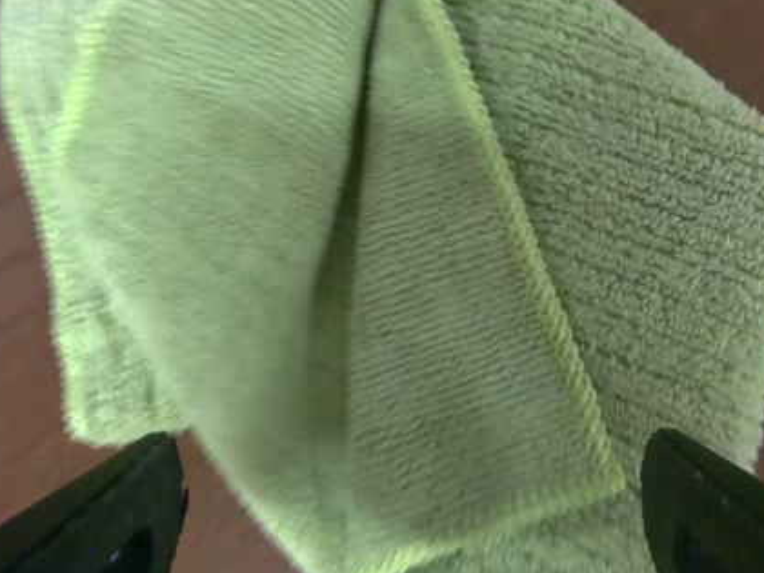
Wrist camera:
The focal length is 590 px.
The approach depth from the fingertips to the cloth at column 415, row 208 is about 0.049m.
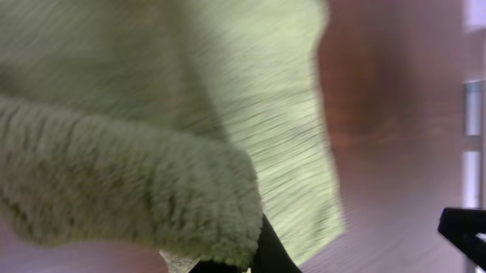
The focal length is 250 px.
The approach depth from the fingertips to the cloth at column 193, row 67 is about 0.100m.
